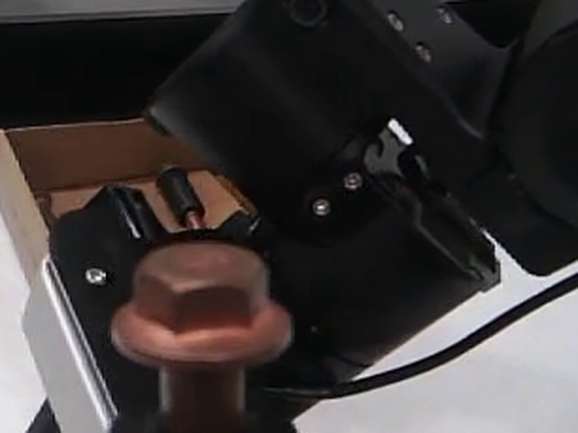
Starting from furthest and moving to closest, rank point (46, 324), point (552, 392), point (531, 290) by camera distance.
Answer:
point (531, 290)
point (552, 392)
point (46, 324)

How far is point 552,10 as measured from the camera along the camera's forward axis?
0.767 ft

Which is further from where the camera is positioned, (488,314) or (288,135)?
(488,314)

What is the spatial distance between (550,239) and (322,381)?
7.5 cm

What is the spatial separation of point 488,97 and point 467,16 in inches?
21.24

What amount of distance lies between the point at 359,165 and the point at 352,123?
0.040 feet

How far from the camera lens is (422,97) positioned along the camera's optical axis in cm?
23.2

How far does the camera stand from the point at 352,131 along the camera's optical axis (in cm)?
23.8

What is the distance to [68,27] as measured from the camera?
60.6cm

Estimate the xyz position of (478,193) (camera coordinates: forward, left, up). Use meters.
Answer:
(0.240, -0.047, 0.006)

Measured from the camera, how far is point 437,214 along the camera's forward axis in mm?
255

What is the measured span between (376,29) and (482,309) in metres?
0.344

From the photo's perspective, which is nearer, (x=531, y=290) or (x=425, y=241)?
(x=425, y=241)

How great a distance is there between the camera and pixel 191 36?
65.2 centimetres

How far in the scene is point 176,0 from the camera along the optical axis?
0.647 m

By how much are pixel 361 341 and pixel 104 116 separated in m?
0.436

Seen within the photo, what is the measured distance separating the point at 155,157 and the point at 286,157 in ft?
1.108

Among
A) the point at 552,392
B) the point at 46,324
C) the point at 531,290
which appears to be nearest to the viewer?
the point at 46,324

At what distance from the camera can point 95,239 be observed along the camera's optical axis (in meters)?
0.236

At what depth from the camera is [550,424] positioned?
48.5 centimetres

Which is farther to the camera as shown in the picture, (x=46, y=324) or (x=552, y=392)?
(x=552, y=392)

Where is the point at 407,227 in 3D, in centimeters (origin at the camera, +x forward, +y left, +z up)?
(24.8, -3.0, -0.3)

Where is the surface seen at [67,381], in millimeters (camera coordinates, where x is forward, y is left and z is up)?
(210, 51, -38)
